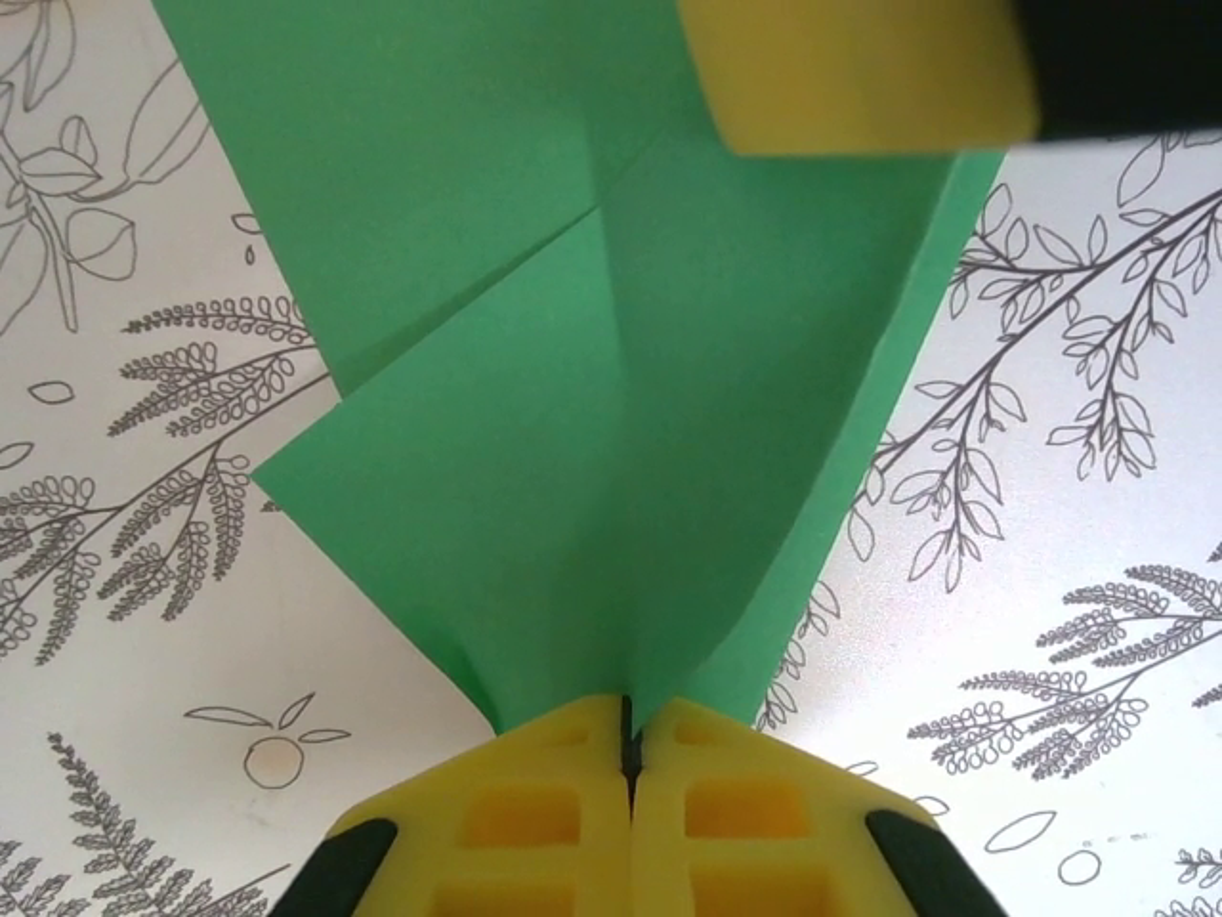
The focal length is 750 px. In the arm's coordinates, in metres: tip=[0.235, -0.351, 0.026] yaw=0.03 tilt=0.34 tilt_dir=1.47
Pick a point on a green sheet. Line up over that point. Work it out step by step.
Green sheet: at (621, 344)
Spot straight below the gripper: (628, 701)
Error right in the image ≈ 0.000 m
Error up in the image ≈ 0.049 m
Image right, in the arm's axes = (cos(yaw), sin(yaw)) = (cos(0.03), sin(0.03)) = (1.000, 0.030)
Image up, in the arm's axes = (-sin(yaw), cos(yaw)) = (-0.030, 1.000)
Move = error right * image right + error up * image up = 0.000 * (1.000, 0.030) + 0.049 * (-0.030, 1.000) = (-0.001, 0.049) m
New position = tip + move = (0.235, -0.351) + (-0.001, 0.049) = (0.234, -0.302) m
Distance to move = sqrt((-0.001)^2 + 0.049^2) = 0.049 m
Lined up before moving (within 0.02 m)? 0.049 >= 0.02, so no
